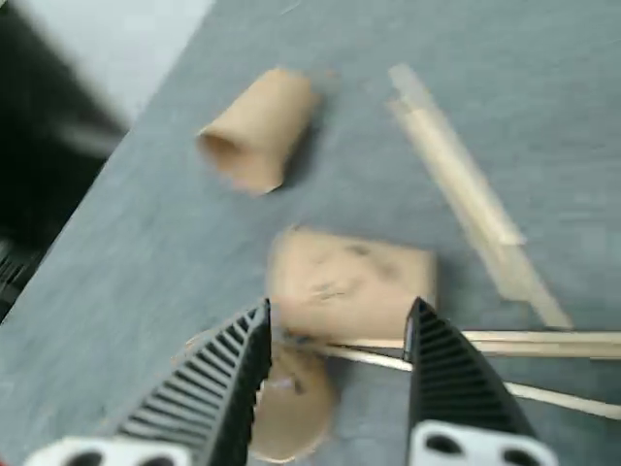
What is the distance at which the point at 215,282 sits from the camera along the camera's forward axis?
33.8 centimetres

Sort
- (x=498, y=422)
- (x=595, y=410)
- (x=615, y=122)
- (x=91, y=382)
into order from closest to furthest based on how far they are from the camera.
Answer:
(x=498, y=422) → (x=595, y=410) → (x=615, y=122) → (x=91, y=382)

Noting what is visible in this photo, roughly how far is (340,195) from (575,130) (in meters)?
0.161

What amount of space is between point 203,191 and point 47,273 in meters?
0.178

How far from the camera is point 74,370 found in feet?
1.197

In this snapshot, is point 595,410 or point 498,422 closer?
point 498,422

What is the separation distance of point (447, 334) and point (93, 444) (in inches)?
3.11

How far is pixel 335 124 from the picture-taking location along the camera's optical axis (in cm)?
35.4

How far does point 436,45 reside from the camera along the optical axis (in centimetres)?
35.0

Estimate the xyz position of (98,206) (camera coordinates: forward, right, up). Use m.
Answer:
(0.420, -0.201, 0.029)

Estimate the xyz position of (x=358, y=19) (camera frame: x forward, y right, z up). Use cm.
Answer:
(39.5, 4.4, 19.4)

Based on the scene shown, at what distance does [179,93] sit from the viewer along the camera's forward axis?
0.441 metres

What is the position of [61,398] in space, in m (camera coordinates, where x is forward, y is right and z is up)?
(0.360, -0.203, -0.133)

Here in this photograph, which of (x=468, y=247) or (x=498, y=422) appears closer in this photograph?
(x=498, y=422)

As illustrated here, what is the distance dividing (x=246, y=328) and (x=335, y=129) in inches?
10.41

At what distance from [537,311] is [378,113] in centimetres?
18.3

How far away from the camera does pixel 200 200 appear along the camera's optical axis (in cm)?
37.5

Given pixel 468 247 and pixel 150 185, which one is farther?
pixel 150 185

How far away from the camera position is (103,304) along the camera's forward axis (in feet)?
1.238

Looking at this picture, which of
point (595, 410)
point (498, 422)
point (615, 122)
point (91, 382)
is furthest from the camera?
point (91, 382)

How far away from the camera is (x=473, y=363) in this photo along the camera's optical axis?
0.321ft

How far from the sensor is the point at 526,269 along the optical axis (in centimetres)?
26.3

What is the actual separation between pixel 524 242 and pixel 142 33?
816 millimetres
